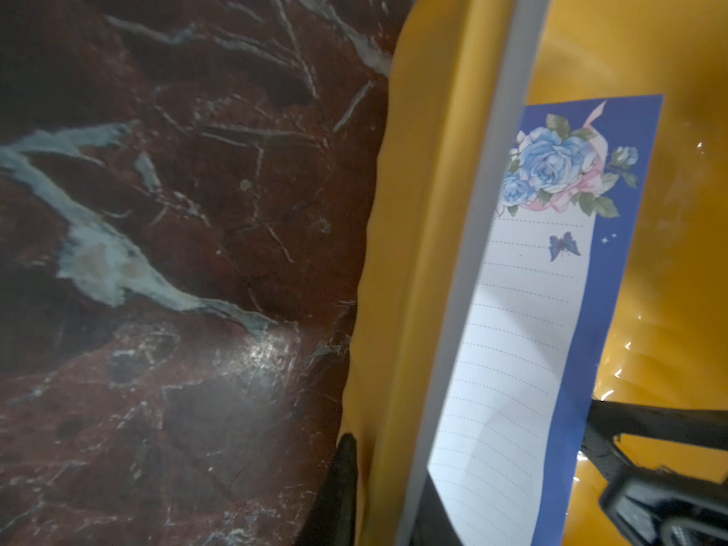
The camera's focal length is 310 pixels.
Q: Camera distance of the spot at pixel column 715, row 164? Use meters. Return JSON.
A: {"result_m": 0.164}
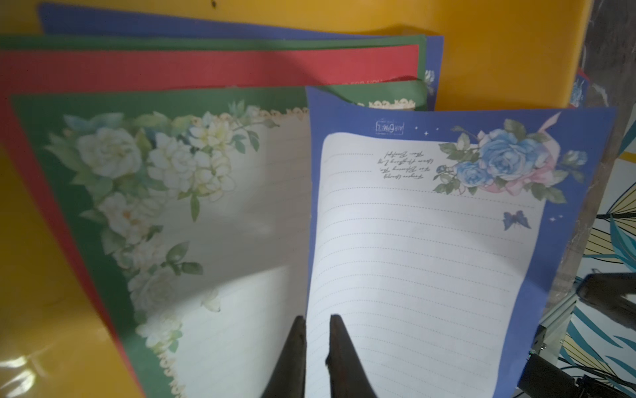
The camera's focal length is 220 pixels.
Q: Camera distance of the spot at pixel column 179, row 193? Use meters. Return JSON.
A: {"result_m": 0.088}
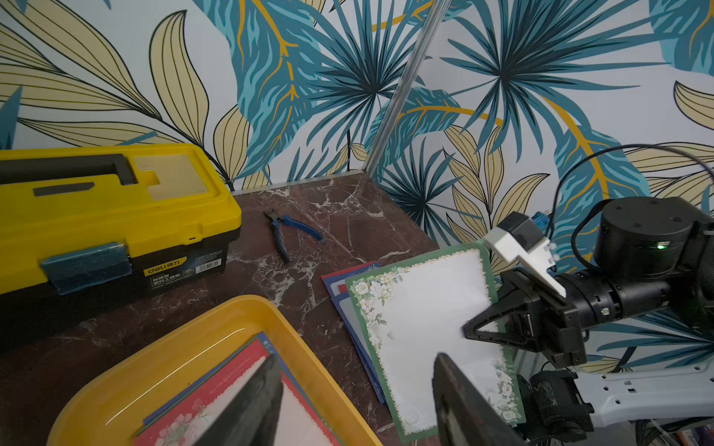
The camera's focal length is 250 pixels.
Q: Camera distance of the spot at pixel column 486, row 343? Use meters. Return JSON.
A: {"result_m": 0.310}
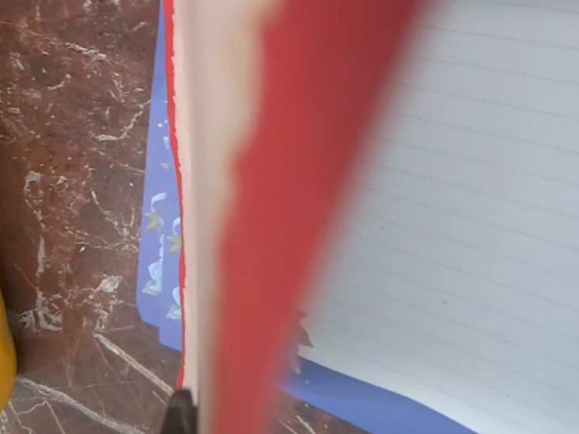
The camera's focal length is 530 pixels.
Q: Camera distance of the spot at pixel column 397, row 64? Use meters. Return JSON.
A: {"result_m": 0.178}
